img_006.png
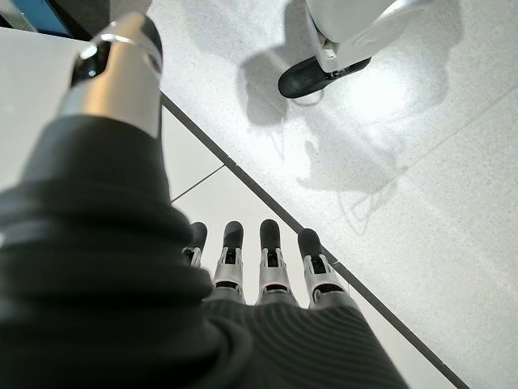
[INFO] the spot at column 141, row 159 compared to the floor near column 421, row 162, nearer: the spot at column 141, row 159
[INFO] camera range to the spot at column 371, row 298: 0.69m
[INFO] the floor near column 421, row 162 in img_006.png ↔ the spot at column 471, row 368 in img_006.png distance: 0.59m
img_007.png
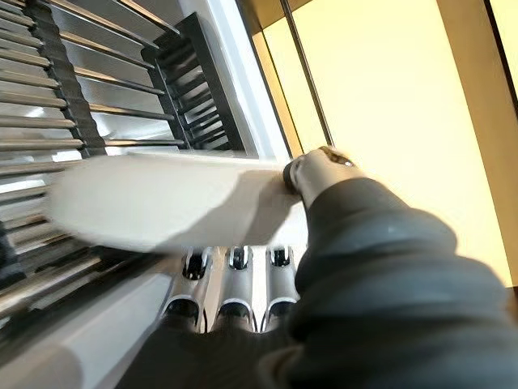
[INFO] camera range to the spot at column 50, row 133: 0.17m
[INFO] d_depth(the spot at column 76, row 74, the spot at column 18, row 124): 0.05m
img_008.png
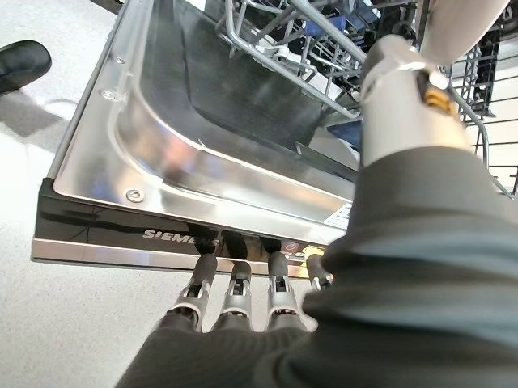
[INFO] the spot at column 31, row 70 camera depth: 0.46m
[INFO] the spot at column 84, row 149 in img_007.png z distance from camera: 0.19m
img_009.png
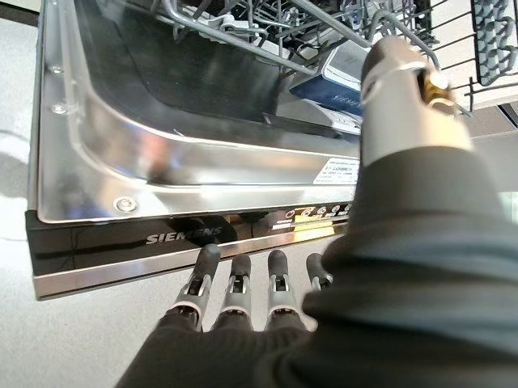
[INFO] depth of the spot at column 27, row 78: 0.46m
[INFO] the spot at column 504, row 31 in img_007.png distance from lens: 0.31m
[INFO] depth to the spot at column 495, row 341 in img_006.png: 0.64m
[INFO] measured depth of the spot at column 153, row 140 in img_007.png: 0.26m
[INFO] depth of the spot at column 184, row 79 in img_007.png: 0.28m
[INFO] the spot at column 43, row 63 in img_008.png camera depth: 0.46m
